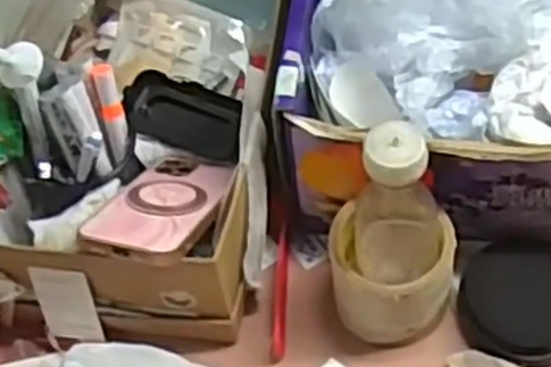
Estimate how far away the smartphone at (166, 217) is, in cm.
66.4
